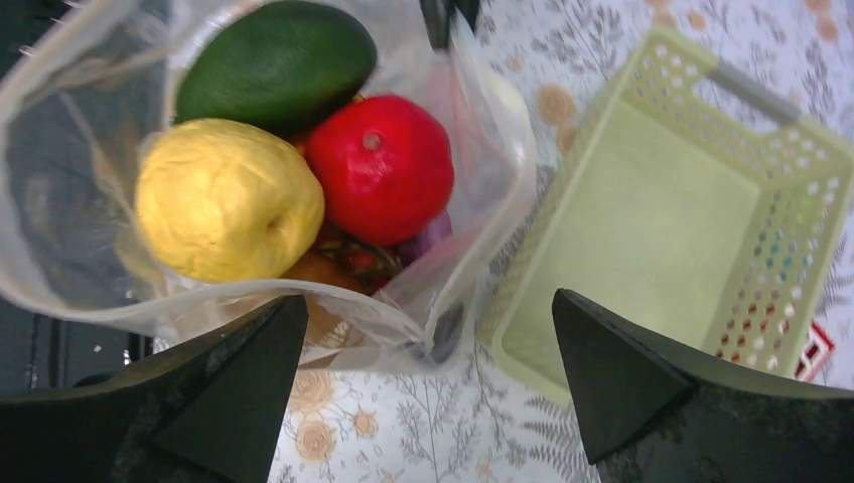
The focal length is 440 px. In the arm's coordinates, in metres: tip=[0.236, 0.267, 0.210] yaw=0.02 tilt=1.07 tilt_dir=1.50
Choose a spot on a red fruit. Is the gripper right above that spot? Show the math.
Red fruit: at (378, 148)
Going straight down, the gripper lands at: (389, 315)
Offset right in the image ~ -0.017 m
Offset up in the image ~ 0.067 m
Image right, in the arm's axes = (cos(yaw), sin(yaw)) = (cos(0.02), sin(0.02)) = (1.000, 0.020)
Image up, in the arm's axes = (-sin(yaw), cos(yaw)) = (-0.020, 1.000)
Move = offset right * image right + offset up * image up = -0.017 * (1.000, 0.020) + 0.067 * (-0.020, 1.000) = (-0.018, 0.067) m
Goal = tip + move = (0.236, 0.267) + (-0.018, 0.067) = (0.218, 0.334) m
Distance to move = sqrt((-0.018)**2 + 0.067**2) = 0.069 m
Lined up (within 0.02 m)? 0.069 >= 0.02, so no
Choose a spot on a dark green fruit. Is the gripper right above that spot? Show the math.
Dark green fruit: at (280, 70)
Going straight down, the gripper lands at: (389, 315)
Offset right in the image ~ -0.060 m
Offset up in the image ~ 0.099 m
Image right, in the arm's axes = (cos(yaw), sin(yaw)) = (cos(0.02), sin(0.02)) = (1.000, 0.020)
Image up, in the arm's axes = (-sin(yaw), cos(yaw)) = (-0.020, 1.000)
Move = offset right * image right + offset up * image up = -0.060 * (1.000, 0.020) + 0.099 * (-0.020, 1.000) = (-0.062, 0.098) m
Goal = tip + move = (0.236, 0.267) + (-0.062, 0.098) = (0.174, 0.365) m
Distance to move = sqrt((-0.062)**2 + 0.098**2) = 0.116 m
Lined up (within 0.02 m)? 0.116 >= 0.02, so no
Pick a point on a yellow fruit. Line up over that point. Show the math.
Yellow fruit: at (230, 191)
Going straight down, the gripper lands at: (389, 315)
Offset right in the image ~ -0.070 m
Offset up in the image ~ 0.038 m
Image right, in the arm's axes = (cos(yaw), sin(yaw)) = (cos(0.02), sin(0.02)) = (1.000, 0.020)
Image up, in the arm's axes = (-sin(yaw), cos(yaw)) = (-0.020, 1.000)
Move = offset right * image right + offset up * image up = -0.070 * (1.000, 0.020) + 0.038 * (-0.020, 1.000) = (-0.071, 0.037) m
Goal = tip + move = (0.236, 0.267) + (-0.071, 0.037) = (0.165, 0.304) m
Distance to move = sqrt((-0.071)**2 + 0.037**2) = 0.080 m
Lined up already (within 0.02 m)? 0.080 >= 0.02, so no
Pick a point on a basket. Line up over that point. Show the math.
Basket: at (686, 226)
Going straight down, the gripper lands at: (389, 315)
Offset right in the image ~ 0.276 m
Offset up in the image ~ 0.082 m
Image right, in the arm's axes = (cos(yaw), sin(yaw)) = (cos(0.02), sin(0.02)) = (1.000, 0.020)
Image up, in the arm's axes = (-sin(yaw), cos(yaw)) = (-0.020, 1.000)
Move = offset right * image right + offset up * image up = 0.276 * (1.000, 0.020) + 0.082 * (-0.020, 1.000) = (0.274, 0.088) m
Goal = tip + move = (0.236, 0.267) + (0.274, 0.088) = (0.510, 0.355) m
Distance to move = sqrt(0.274**2 + 0.088**2) = 0.288 m
Lined up already (within 0.02 m)? 0.288 >= 0.02, so no
